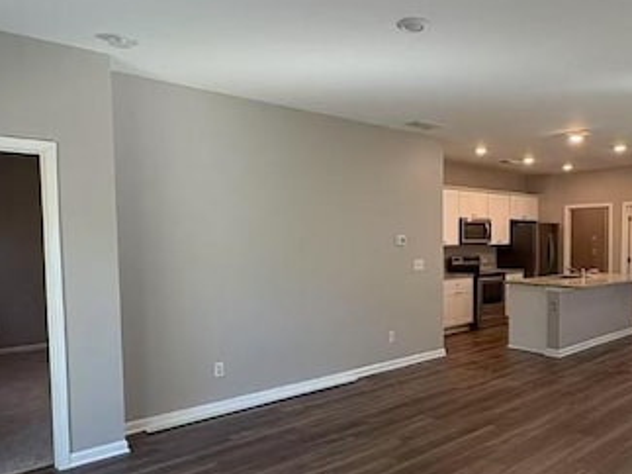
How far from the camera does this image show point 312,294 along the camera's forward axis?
545 cm

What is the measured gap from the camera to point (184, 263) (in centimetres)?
472

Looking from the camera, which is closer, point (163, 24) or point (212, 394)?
point (163, 24)

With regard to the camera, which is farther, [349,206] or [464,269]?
[464,269]

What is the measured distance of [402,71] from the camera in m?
4.03

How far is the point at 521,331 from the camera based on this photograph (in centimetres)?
679

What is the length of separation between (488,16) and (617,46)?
3.27 feet

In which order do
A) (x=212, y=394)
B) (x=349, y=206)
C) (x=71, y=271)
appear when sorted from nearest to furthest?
(x=71, y=271)
(x=212, y=394)
(x=349, y=206)

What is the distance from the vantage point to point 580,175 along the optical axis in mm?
9653

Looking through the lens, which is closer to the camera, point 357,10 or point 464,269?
point 357,10

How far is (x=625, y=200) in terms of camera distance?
8958 millimetres

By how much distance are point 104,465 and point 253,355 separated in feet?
5.04

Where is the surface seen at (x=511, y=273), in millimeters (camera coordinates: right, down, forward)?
(3492, 649, 9284)

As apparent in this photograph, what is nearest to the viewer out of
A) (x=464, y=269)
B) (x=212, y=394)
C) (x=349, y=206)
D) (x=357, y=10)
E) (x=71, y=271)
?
(x=357, y=10)

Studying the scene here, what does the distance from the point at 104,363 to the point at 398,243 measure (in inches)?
131

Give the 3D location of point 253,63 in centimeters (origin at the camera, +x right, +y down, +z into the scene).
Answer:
(-40, -120, 405)

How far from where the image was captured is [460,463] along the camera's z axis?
3.45 meters

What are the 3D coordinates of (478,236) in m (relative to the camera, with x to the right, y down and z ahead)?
(2.71, -0.01, 8.76)

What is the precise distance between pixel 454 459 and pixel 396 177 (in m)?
3.46

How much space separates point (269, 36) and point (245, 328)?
2553mm

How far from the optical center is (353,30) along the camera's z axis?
330cm

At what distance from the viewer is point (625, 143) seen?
263 inches

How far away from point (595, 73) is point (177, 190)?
335cm
